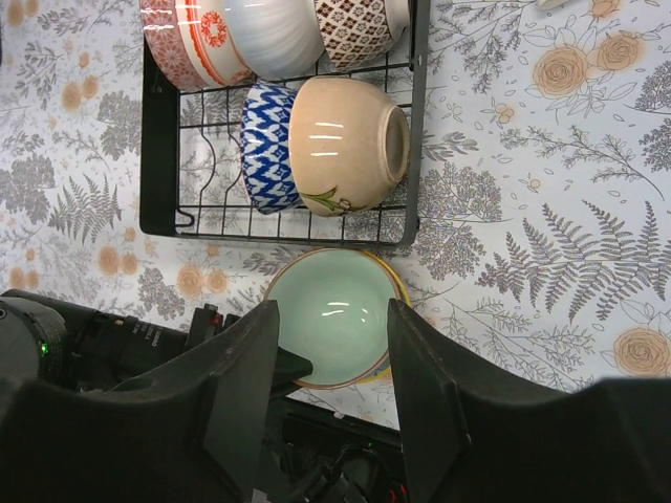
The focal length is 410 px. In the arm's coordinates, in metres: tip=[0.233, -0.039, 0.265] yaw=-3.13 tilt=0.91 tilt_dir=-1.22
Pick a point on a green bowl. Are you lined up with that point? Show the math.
Green bowl: pixel (331, 293)
Going straight down, the gripper lands at: (442, 268)
Error right in the picture ~ -0.089 m
Error up in the picture ~ -0.023 m
Picture right, in the arm's axes = (cos(yaw), sin(yaw)) = (cos(-3.13), sin(-3.13)) = (-1.000, -0.012)
Picture up, in the arm's axes = (-sin(yaw), cos(yaw)) = (0.012, -1.000)
Move = error right * picture right + error up * picture up = -0.089 * (-1.000, -0.012) + (-0.023) * (0.012, -1.000) = (0.089, 0.024) m
Goal = tip + move = (0.233, -0.039) + (0.089, 0.024) = (0.322, -0.015) m
Distance to move = sqrt(0.089**2 + 0.024**2) = 0.092 m
Lined up (within 0.02 m)? 0.092 >= 0.02, so no
